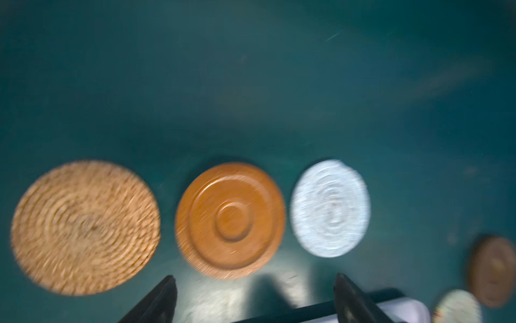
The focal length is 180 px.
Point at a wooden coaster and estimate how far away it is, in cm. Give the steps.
Location: (85, 229)
Opposite edges: (85, 161), (85, 294)
Size in the image = 294 - 161 = 133 px
Actual size ≈ 10.7 cm
Depth = focal length × actual size / size in the image = 180 × 10.7 / 133 = 14.5 cm
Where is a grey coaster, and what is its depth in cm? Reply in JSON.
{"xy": [330, 207], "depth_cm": 21.3}
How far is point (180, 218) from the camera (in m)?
0.168
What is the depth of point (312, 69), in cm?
20.9
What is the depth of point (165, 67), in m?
0.169
